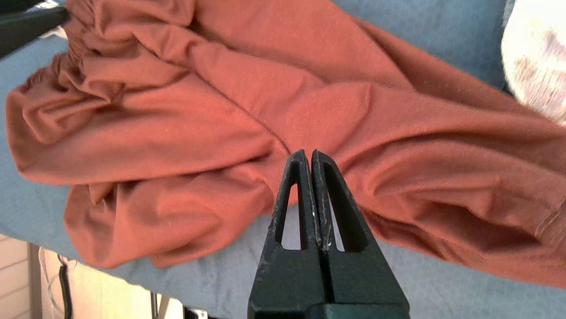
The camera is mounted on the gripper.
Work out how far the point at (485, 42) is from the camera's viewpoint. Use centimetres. Approx. 22.0 centimetres
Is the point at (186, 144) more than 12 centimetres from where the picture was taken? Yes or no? Yes
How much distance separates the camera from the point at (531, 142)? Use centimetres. Approx. 17.3 centimetres
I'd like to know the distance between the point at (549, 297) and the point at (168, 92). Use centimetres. Approx. 36.4 centimetres
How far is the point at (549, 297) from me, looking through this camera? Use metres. Approx. 0.223 metres
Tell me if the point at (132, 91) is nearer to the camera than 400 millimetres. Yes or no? Yes
